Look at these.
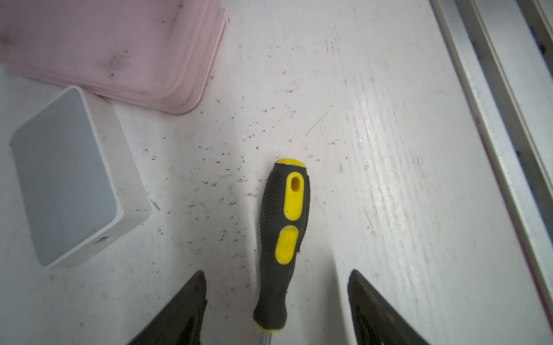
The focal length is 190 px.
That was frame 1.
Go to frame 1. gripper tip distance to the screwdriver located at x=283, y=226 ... 24 mm
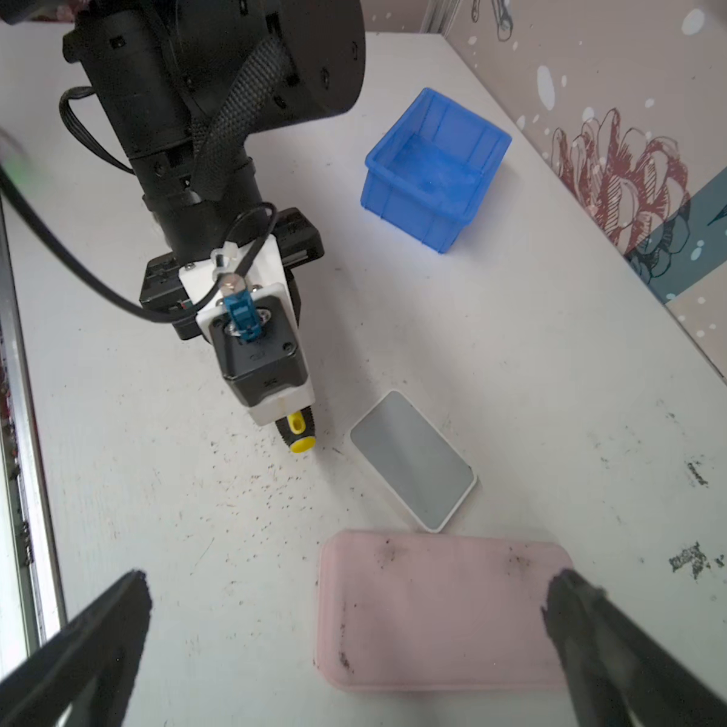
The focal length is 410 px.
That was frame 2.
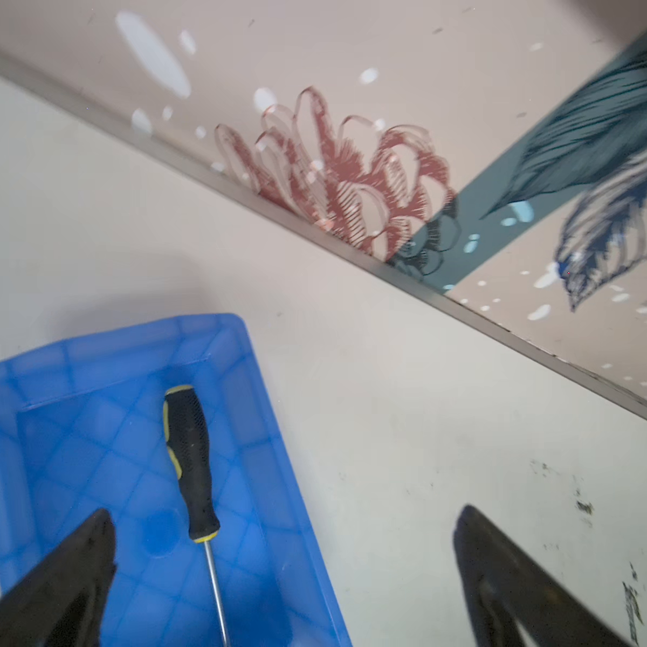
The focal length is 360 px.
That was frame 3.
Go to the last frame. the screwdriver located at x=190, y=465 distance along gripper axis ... 91 mm
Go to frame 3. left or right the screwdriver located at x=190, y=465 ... left
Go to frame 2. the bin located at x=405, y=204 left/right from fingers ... 59 mm to the right
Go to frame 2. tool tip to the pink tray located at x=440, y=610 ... 229 mm
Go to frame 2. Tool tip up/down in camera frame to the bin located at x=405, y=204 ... up
